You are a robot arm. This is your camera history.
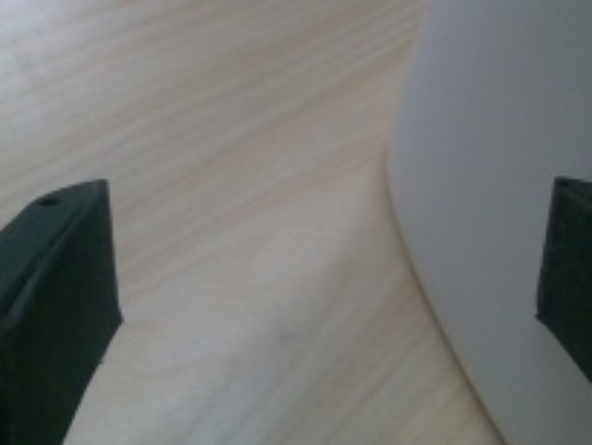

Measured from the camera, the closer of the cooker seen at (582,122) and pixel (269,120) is the cooker seen at (582,122).
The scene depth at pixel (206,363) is 6.2 in.
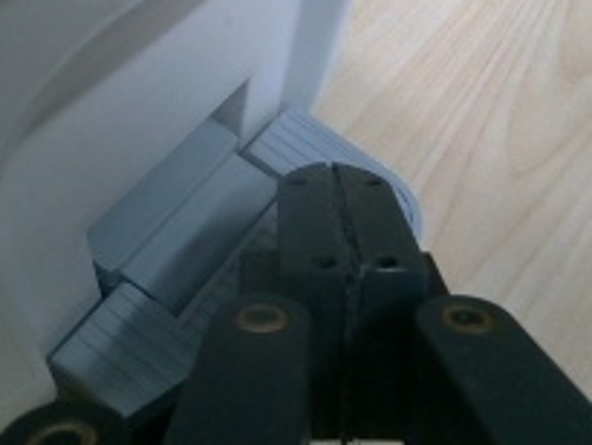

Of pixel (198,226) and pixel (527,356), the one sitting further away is pixel (198,226).
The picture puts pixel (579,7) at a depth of 7.7 in.
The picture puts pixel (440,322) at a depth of 2.8 in.
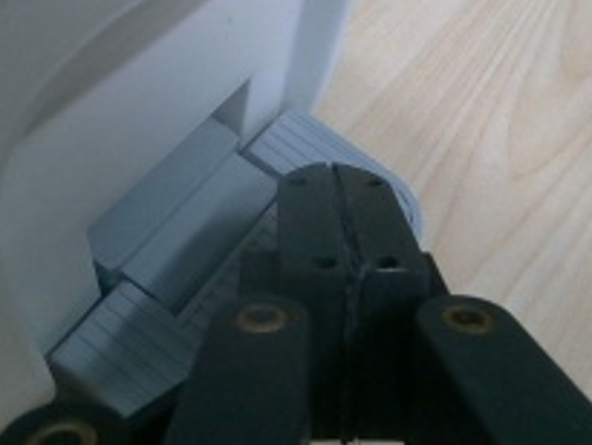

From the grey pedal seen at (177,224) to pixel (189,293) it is 0.5 in.
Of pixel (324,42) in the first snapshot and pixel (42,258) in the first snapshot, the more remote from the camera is pixel (324,42) in the first snapshot.
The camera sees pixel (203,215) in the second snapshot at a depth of 4.0 in.
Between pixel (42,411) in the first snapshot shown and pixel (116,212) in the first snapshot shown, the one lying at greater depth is pixel (116,212) in the first snapshot shown.
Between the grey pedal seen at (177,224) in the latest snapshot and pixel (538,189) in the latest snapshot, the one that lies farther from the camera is pixel (538,189) in the latest snapshot.
